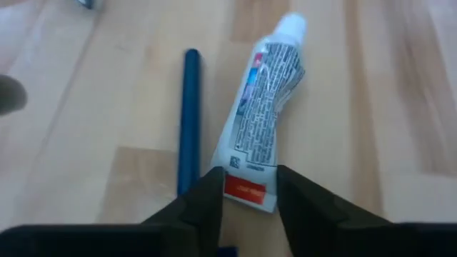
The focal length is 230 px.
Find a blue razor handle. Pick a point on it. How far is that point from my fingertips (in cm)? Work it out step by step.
Where the fingertips would meet: at (251, 171), depth: about 11.0 cm
Blue razor handle: at (191, 118), depth: about 12.0 cm
Forward = object depth - fingertip depth = 12.0 - 11.0 = 1.0 cm
Right of the fingertips: about -3.0 cm
Down from the fingertips: about -2.6 cm
Distance = sqrt(forward^2 + right^2 + down^2) = sqrt(1.0^2 + (-3.0)^2 + (-2.6)^2) = 4.1 cm
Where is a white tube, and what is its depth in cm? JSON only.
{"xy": [262, 124], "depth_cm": 10.1}
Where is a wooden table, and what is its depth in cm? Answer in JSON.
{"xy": [400, 107], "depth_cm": 12.9}
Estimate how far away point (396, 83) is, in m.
0.135
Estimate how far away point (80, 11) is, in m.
0.170
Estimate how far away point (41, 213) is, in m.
0.117
